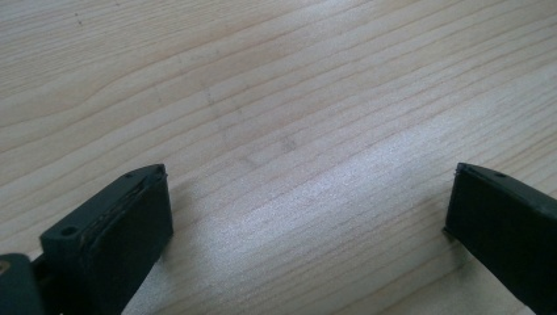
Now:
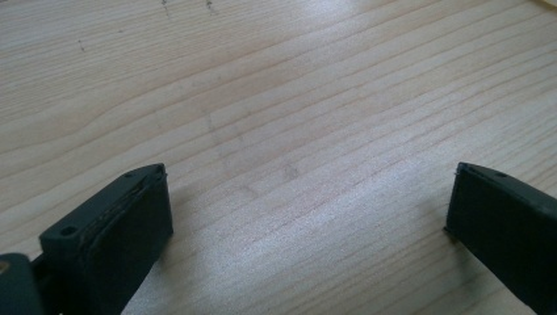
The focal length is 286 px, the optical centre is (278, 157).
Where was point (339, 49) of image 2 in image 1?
[338, 22]
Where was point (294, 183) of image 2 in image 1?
[292, 154]
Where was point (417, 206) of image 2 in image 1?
[410, 177]
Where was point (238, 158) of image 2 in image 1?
[237, 130]
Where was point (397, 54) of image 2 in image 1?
[395, 28]
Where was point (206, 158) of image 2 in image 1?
[206, 130]
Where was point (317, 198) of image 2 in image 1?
[313, 169]
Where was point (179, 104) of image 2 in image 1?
[178, 78]
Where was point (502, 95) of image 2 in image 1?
[498, 69]
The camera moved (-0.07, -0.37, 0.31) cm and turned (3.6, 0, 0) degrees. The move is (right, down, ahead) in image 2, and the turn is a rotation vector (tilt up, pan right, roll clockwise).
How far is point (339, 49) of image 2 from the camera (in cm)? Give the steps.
Same point in image 1: (338, 22)
Lens distortion: small
With the camera's turn undone = (338, 22) rotated by (-3.6, 0, 0) degrees = (336, 43)
Shift in y = 43 - 49 = -6 px, too small to triangulate
Depth by eye ≈ 13.1 cm
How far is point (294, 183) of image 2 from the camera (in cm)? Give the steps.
Same point in image 1: (292, 154)
Lens distortion: small
With the camera's turn undone = (292, 154) rotated by (-3.6, 0, 0) degrees = (292, 172)
Shift in y = 172 - 183 = -11 px
Pixels from centre = 172 - 157 = 15 px
Depth = (focal length × move down - pixels from centre × move ahead) / shift = (286 × (-0.37) - 15 × 0.31) / (-11) = (-105.82 - 4.65) / (-11) = -110.47 / (-11) = 10.0 cm
